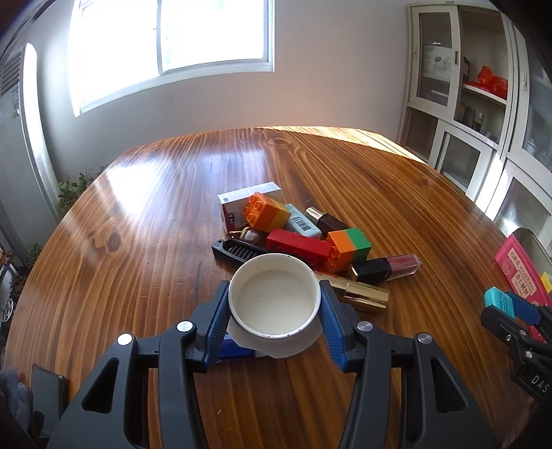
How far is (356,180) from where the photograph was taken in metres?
0.38

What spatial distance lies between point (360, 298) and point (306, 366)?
7.6 centimetres

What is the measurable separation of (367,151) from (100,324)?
0.66 m

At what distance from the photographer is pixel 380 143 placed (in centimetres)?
60.6

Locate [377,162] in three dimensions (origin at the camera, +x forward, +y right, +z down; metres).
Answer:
(0.460, 0.261, -0.168)

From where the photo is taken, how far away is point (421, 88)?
937 mm

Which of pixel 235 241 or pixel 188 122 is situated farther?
pixel 188 122

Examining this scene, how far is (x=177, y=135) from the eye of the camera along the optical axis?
1.09 meters

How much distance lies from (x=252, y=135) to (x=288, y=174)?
0.962 ft

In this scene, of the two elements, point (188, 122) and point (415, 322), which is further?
point (188, 122)

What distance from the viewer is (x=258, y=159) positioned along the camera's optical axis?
0.45 metres

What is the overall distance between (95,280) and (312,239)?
27.3 centimetres

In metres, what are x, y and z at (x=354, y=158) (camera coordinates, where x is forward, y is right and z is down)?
(0.472, 0.200, -0.178)

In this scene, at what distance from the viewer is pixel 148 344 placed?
0.217ft

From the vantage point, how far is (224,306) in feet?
0.32

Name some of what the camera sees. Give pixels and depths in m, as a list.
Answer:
- white cup (274, 301): 0.115 m

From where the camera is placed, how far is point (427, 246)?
24.4 centimetres
